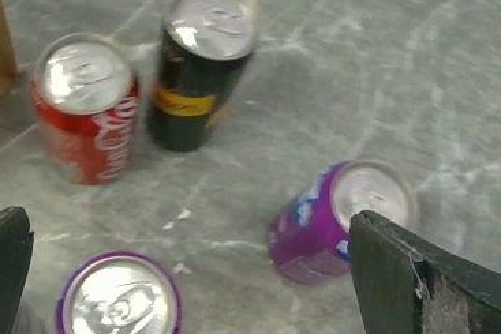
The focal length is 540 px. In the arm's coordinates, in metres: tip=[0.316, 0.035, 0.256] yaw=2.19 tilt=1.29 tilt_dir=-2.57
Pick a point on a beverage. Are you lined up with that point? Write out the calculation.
Beverage: pixel (119, 307)
Going straight down, the gripper lands at: (156, 291)
Offset right in the picture ~ -0.018 m
Offset up in the picture ~ -0.008 m
Picture right, in the arm's axes = (cos(yaw), sin(yaw)) = (cos(2.19), sin(2.19)) = (-0.580, 0.814)
Picture up, in the arm's axes = (-sin(yaw), cos(yaw)) = (-0.814, -0.580)
Move = offset right * picture right + offset up * picture up = -0.018 * (-0.580, 0.814) + (-0.008) * (-0.814, -0.580) = (0.017, -0.010) m
Target = tip + move = (0.316, 0.035) + (0.017, -0.010) = (0.333, 0.025) m
Distance to move = sqrt(0.017**2 + (-0.010)**2) = 0.01972 m
Lined up (within 0.02 m)? 0.01972 < 0.02, so yes
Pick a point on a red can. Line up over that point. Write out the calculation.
Red can: pixel (85, 83)
Going straight down, the gripper lands at: (156, 291)
Offset right in the picture ~ -0.047 m
Offset up in the picture ~ 0.116 m
Picture right, in the arm's axes = (cos(yaw), sin(yaw)) = (cos(2.19), sin(2.19)) = (-0.580, 0.814)
Picture up, in the arm's axes = (-sin(yaw), cos(yaw)) = (-0.814, -0.580)
Move = offset right * picture right + offset up * picture up = -0.047 * (-0.580, 0.814) + 0.116 * (-0.814, -0.580) = (-0.067, -0.106) m
Target = tip + move = (0.316, 0.035) + (-0.067, -0.106) = (0.249, -0.071) m
Distance to move = sqrt((-0.067)**2 + (-0.106)**2) = 0.125 m
Lined up to begin with (within 0.02 m)? 0.125 >= 0.02, so no
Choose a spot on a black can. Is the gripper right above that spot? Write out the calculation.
Black can: pixel (213, 18)
Going straight down, the gripper lands at: (156, 291)
Offset right in the picture ~ 0.023 m
Offset up in the picture ~ 0.147 m
Picture right, in the arm's axes = (cos(yaw), sin(yaw)) = (cos(2.19), sin(2.19)) = (-0.580, 0.814)
Picture up, in the arm's axes = (-sin(yaw), cos(yaw)) = (-0.814, -0.580)
Move = offset right * picture right + offset up * picture up = 0.023 * (-0.580, 0.814) + 0.147 * (-0.814, -0.580) = (-0.133, -0.067) m
Target = tip + move = (0.316, 0.035) + (-0.133, -0.067) = (0.183, -0.032) m
Distance to move = sqrt((-0.133)**2 + (-0.067)**2) = 0.149 m
Lined up (within 0.02 m)? 0.149 >= 0.02, so no
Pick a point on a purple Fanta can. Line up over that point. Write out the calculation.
Purple Fanta can: pixel (310, 239)
Going straight down, the gripper lands at: (156, 291)
Offset right in the picture ~ 0.096 m
Offset up in the picture ~ 0.040 m
Picture right, in the arm's axes = (cos(yaw), sin(yaw)) = (cos(2.19), sin(2.19)) = (-0.580, 0.814)
Picture up, in the arm's axes = (-sin(yaw), cos(yaw)) = (-0.814, -0.580)
Move = offset right * picture right + offset up * picture up = 0.096 * (-0.580, 0.814) + 0.040 * (-0.814, -0.580) = (-0.088, 0.055) m
Target = tip + move = (0.316, 0.035) + (-0.088, 0.055) = (0.228, 0.090) m
Distance to move = sqrt((-0.088)**2 + 0.055**2) = 0.104 m
Lined up to begin with (within 0.02 m)? 0.104 >= 0.02, so no
